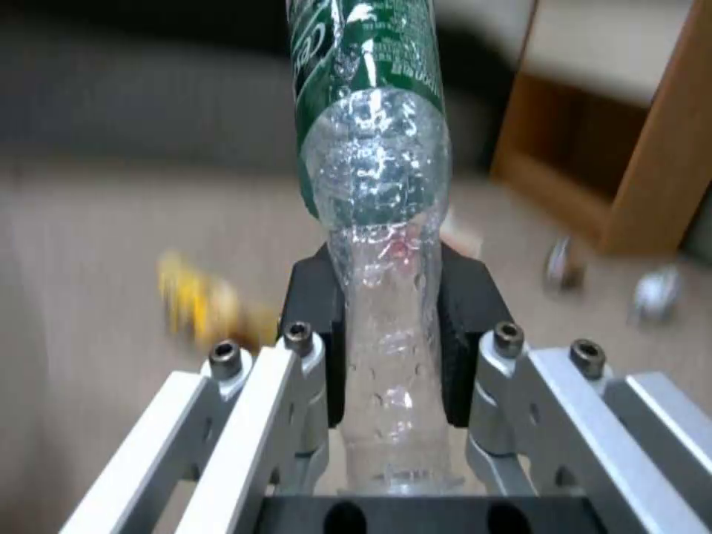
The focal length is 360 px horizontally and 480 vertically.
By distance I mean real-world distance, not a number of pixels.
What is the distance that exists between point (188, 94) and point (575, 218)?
884 mm

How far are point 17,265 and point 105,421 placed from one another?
0.773 feet

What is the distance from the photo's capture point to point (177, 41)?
65.5 centimetres

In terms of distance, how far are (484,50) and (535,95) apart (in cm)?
20.8

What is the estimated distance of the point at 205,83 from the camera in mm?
685

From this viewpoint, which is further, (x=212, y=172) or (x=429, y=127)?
(x=212, y=172)

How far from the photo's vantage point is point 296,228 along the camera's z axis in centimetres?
58.4

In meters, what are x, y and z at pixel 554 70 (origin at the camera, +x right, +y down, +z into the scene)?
(0.502, -0.374, 0.915)

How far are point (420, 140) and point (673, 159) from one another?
95.9 cm

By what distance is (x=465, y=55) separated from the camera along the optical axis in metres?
0.943

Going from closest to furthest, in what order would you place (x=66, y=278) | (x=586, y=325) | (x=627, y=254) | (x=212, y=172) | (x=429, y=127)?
1. (x=429, y=127)
2. (x=66, y=278)
3. (x=586, y=325)
4. (x=212, y=172)
5. (x=627, y=254)

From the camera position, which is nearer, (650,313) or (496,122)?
(650,313)

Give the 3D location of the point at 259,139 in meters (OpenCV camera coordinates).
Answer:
(-0.203, -0.198, 0.750)

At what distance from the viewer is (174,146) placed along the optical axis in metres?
0.719

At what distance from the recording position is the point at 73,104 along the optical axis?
661 mm

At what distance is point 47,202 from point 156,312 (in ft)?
0.876

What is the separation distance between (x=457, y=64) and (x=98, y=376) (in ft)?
3.033

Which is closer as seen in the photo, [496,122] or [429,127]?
[429,127]

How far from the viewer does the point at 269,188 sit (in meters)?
0.669

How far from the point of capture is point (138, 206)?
0.536 meters

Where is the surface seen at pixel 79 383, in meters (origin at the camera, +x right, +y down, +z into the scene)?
(-0.245, 0.077, 0.316)

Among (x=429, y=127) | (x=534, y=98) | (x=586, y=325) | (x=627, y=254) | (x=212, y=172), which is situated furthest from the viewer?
(x=534, y=98)

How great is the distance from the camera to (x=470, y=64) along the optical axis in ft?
3.151
